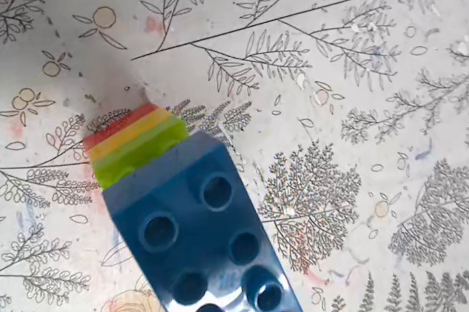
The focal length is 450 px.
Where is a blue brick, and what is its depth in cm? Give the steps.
Position in the image: (181, 209)
Opposite edges: (161, 301), (268, 239)
Span in pixels = sqrt((268 - 161)^2 + (301 - 239)^2) = 124 px
Physical span: about 2.9 cm
Depth = focal length * physical span / span in pixels = 450 * 2.9 / 124 = 10.5 cm
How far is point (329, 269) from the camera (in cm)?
23.8
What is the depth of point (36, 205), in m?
0.177
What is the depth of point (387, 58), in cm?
23.5
